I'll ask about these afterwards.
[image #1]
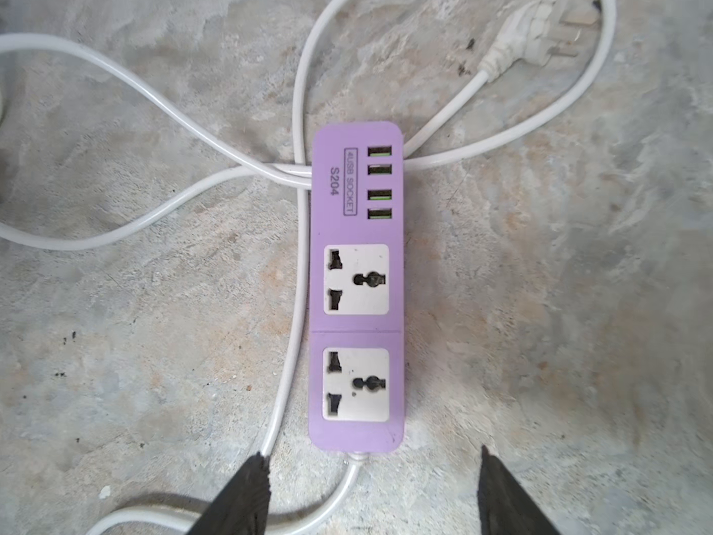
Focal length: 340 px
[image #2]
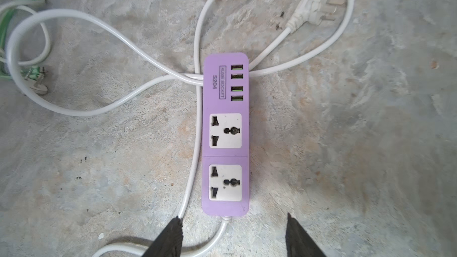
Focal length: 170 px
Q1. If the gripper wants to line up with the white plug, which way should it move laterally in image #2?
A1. right

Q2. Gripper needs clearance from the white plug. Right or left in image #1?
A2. left

